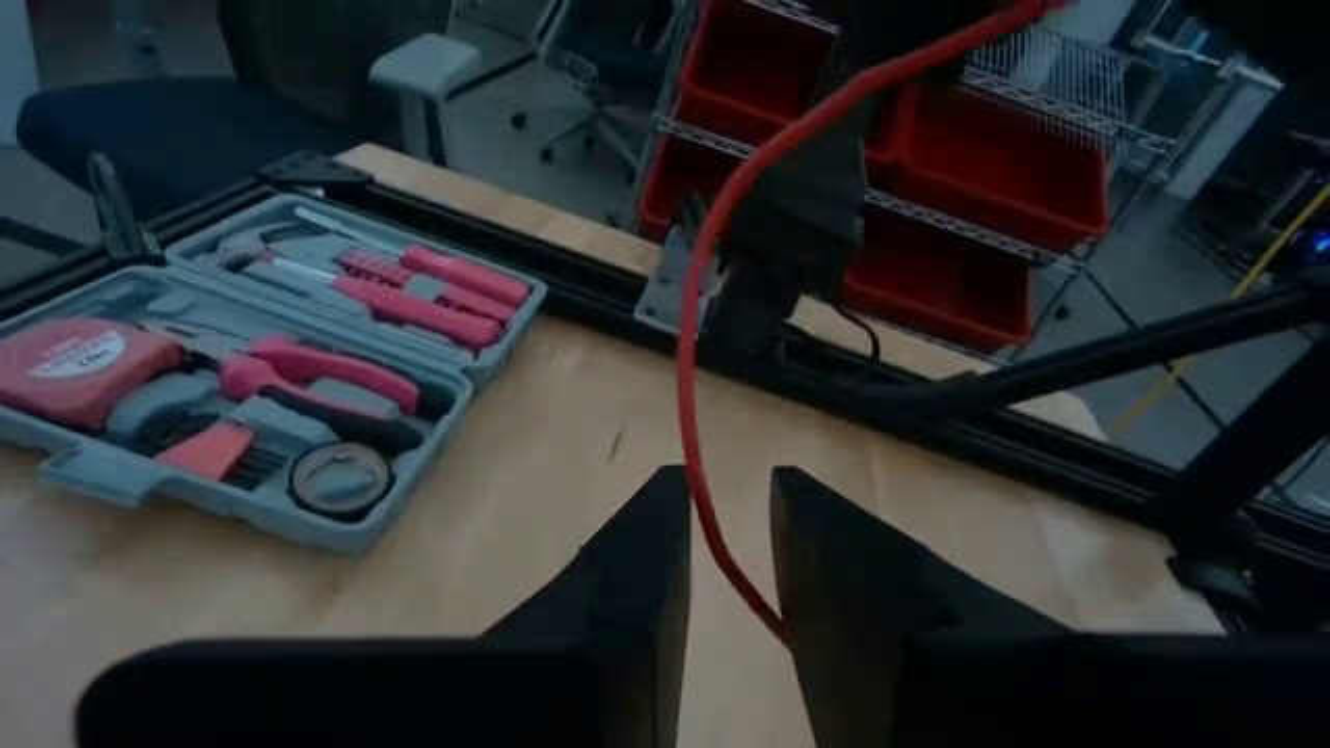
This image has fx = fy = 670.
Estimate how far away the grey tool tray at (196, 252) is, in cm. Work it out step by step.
Physical size: about 20.4 cm
Edges: (223, 220), (519, 336)
Apparent size = sqrt((519 - 223)^2 + (336 - 220)^2) = 318 px
Depth = focal length * physical size / apparent size = 670 * 20.4 / 318 = 43.0 cm
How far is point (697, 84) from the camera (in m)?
1.708
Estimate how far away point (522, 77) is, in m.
3.297
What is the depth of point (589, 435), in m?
0.414
